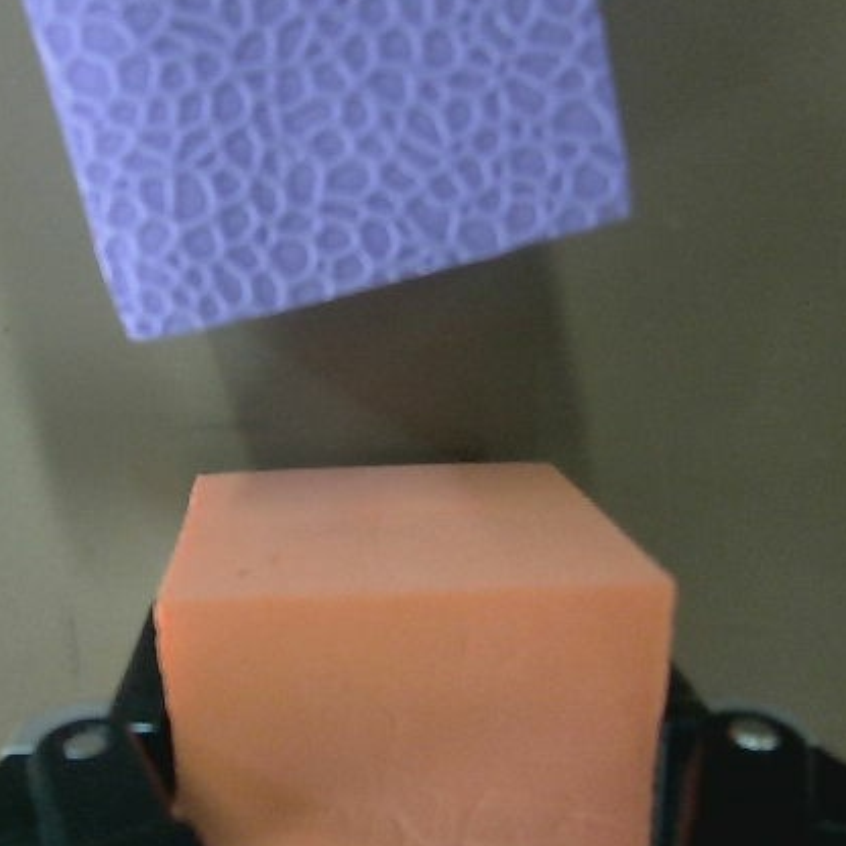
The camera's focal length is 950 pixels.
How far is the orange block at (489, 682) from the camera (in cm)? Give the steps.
Physical size ≈ 6.2 cm
Edge pixels: (165, 682), (666, 682)
Apparent size = 666 − 165 = 501 px
Distance from the camera = focal length × physical size / apparent size = 950 × 6.2 / 501 = 11.8 cm
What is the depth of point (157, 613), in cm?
11.6
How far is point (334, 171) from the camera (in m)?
0.10
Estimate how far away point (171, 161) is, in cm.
10.3
